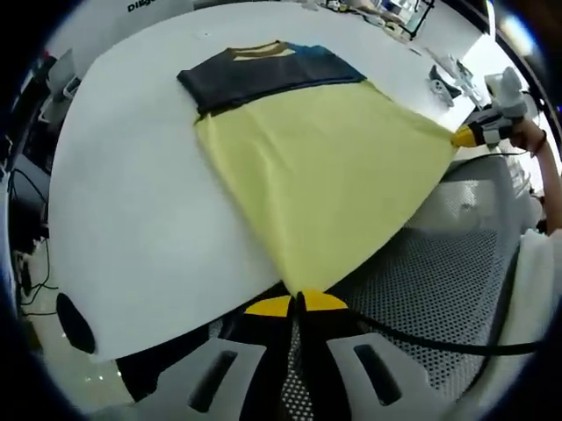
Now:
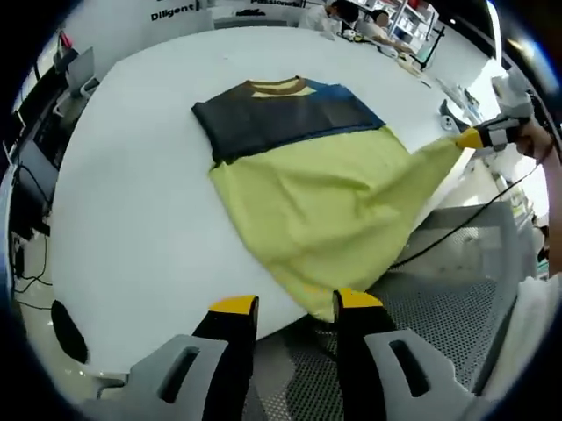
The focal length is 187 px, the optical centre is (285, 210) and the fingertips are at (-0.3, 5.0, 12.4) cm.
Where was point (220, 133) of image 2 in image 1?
[204, 89]
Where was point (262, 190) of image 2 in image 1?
[244, 137]
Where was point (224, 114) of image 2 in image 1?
[207, 74]
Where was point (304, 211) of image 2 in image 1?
[287, 156]
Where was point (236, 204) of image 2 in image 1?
[221, 151]
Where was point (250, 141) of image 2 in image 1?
[232, 94]
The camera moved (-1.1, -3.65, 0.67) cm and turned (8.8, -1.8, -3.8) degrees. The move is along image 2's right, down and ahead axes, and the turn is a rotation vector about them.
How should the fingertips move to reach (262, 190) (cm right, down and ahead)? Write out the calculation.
Same point in image 1: (244, 137)
Lens distortion: too large to triangulate
Depth ≈ 21.2 cm
Right of the camera = (x - centre x) * depth / focal length = (262 - 285) * 21.2 / 187 = -2.6 cm
Down from the camera = (y - centre y) * depth / focal length = (190 - 210) * 21.2 / 187 = -2.3 cm
From the fingertips = (right, down, depth) - fingertips = (-2.6, -2.3, 21.2) - (-0.3, 5.0, 12.4) = (-2.3, -7.3, 8.8) cm
Between the fingers? no
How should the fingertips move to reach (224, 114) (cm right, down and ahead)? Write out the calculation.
Same point in image 1: (207, 74)
Lens distortion: too large to triangulate
Depth ≈ 25.1 cm
Right of the camera ≈ -9.5 cm
Down from the camera ≈ -14.9 cm
From the fingertips = (right, down, depth) - fingertips = (-9.5, -14.9, 25.1) - (-0.3, 5.0, 12.4) = (-9.2, -19.9, 12.7) cm
Between the fingers? no
